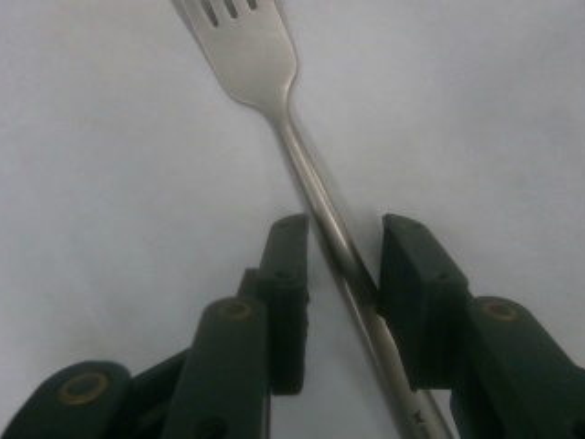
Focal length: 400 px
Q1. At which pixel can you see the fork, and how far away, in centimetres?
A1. (262, 55), 11.5 centimeters

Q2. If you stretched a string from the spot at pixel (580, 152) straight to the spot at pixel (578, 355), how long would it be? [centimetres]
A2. 5.8 centimeters.

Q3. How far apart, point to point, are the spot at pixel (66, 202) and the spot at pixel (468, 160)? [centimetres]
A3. 11.8 centimeters.

